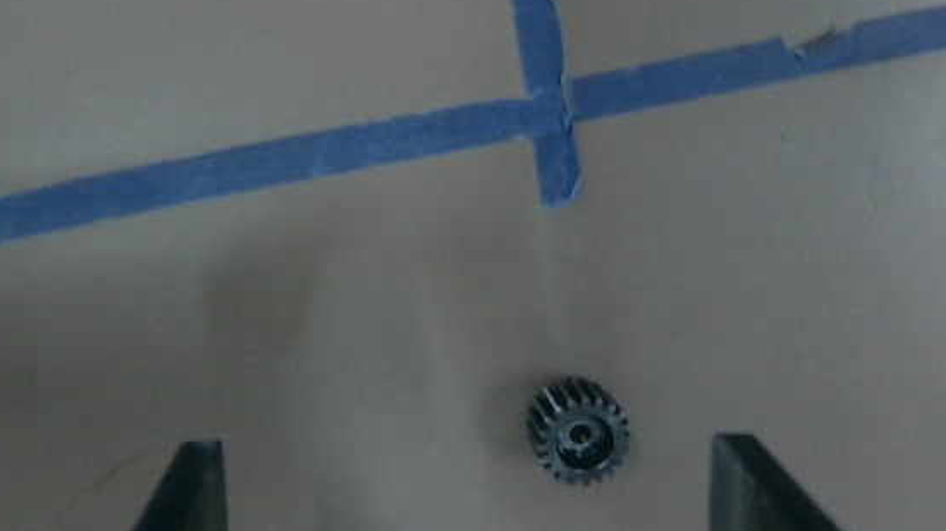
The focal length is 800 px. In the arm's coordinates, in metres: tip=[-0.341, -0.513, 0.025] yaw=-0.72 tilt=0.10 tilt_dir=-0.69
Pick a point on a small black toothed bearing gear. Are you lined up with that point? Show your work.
Small black toothed bearing gear: pixel (580, 430)
Where the gripper would land: (444, 407)
Offset right in the image ≈ 0.031 m
Offset up in the image ≈ -0.005 m
Image right, in the arm's axes = (cos(yaw), sin(yaw)) = (cos(-0.72), sin(-0.72)) = (0.752, -0.659)
Image up, in the arm's axes = (-sin(yaw), cos(yaw)) = (0.659, 0.752)
Move = offset right * image right + offset up * image up = 0.031 * (0.752, -0.659) + (-0.005) * (0.659, 0.752) = (0.020, -0.024) m
Target = tip + move = (-0.341, -0.513) + (0.020, -0.024) = (-0.321, -0.537) m
Distance to move = sqrt(0.020^2 + (-0.024)^2) = 0.031 m
Lined up (within 0.02 m)? 0.031 >= 0.02, so no
